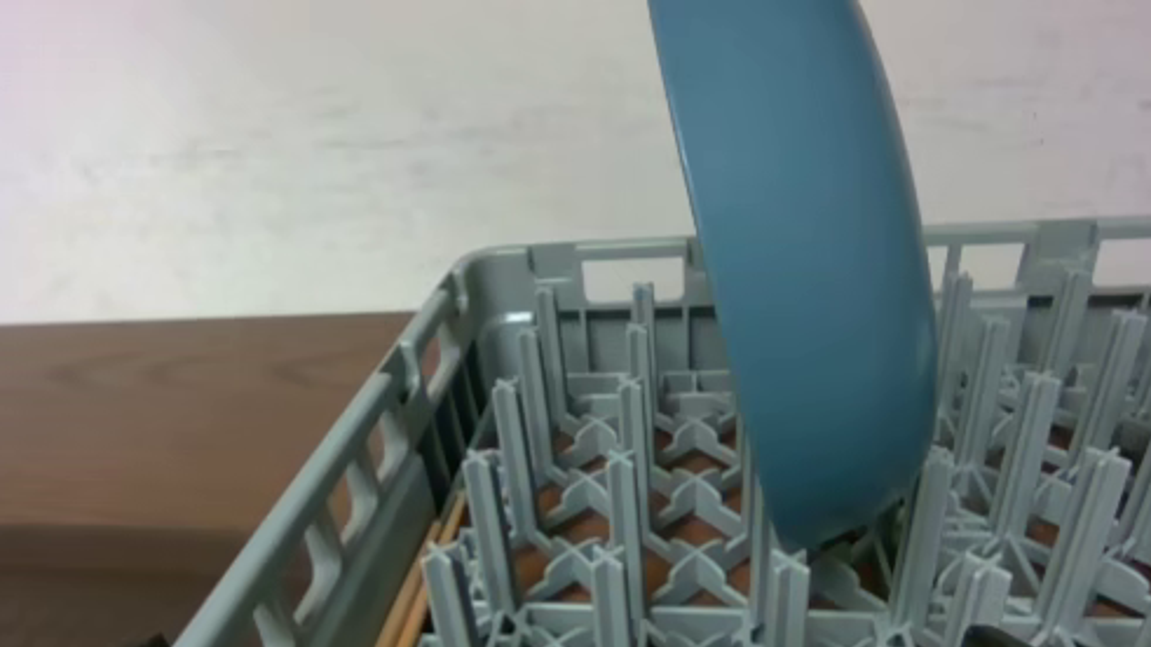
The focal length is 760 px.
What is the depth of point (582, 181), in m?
0.579
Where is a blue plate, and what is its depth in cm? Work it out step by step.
Location: (777, 92)
Edges: (711, 277), (919, 230)
Span in the image = sqrt((919 - 711)^2 + (277 - 230)^2) = 213 px
True span: about 4.7 cm
Depth = focal length * true span / span in the image = 760 * 4.7 / 213 = 16.8 cm
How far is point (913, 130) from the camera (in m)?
0.526
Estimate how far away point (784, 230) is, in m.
0.166
